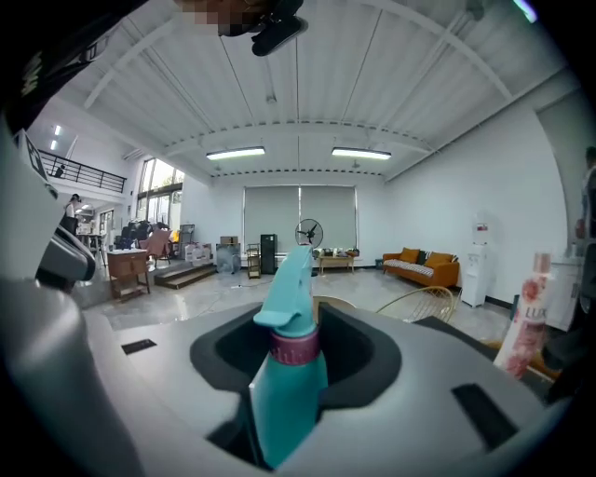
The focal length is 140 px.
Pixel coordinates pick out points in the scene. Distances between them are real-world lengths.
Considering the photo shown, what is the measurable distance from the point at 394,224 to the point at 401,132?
243.7 centimetres

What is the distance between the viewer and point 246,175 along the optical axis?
3.954 m

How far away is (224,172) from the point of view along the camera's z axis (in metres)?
3.702

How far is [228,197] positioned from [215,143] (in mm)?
1973

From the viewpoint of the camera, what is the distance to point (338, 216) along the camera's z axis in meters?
4.024

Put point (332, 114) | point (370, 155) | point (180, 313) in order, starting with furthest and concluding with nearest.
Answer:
point (370, 155), point (332, 114), point (180, 313)

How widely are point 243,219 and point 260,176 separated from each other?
1378mm

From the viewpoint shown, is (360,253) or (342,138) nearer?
(342,138)

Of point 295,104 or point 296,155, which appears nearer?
point 295,104

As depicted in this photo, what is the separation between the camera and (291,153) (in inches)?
114.67

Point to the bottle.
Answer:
[291, 368]

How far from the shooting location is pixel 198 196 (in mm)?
3939

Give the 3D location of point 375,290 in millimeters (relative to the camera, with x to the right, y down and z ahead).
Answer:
(1413, 988, 2292)

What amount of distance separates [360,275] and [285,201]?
287.2 centimetres

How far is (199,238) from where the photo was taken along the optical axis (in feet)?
12.778

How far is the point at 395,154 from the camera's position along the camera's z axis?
100.73 inches

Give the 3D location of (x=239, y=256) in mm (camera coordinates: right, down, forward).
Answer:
(-1667, 584, 3811)

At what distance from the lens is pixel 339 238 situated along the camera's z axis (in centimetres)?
401.1
